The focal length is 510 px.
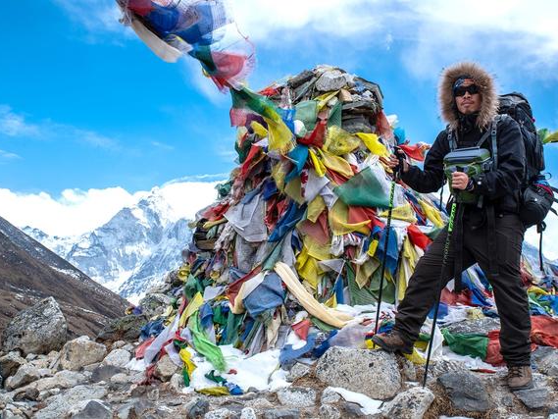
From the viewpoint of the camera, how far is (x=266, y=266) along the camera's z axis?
7762 mm

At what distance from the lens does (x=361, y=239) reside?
752cm

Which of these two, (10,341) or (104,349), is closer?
(104,349)

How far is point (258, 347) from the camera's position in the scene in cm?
696

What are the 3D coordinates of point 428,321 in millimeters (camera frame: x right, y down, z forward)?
(1938, 1453, 6537)

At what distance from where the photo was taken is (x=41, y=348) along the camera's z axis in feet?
35.7

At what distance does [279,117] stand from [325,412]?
11.9 feet

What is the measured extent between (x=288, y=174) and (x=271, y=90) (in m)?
2.87

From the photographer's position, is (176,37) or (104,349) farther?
(104,349)

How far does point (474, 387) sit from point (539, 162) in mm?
2168

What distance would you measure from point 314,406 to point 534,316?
3439 millimetres

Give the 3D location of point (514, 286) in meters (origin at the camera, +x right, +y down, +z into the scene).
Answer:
(2.14, 0.70, 4.55)

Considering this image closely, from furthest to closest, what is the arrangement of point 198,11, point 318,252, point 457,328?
point 318,252
point 457,328
point 198,11

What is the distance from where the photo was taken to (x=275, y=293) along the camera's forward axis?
23.7 feet

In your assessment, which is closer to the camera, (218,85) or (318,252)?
(218,85)

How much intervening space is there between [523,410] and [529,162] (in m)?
2.23

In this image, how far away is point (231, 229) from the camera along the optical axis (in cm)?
891

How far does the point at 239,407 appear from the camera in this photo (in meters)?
5.00

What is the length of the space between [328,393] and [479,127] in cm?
293

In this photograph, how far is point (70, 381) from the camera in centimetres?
751

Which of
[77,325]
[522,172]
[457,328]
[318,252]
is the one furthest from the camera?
[77,325]

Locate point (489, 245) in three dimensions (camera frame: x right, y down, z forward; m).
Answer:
(1.93, 0.33, 4.58)

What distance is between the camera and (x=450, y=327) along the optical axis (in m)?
6.46
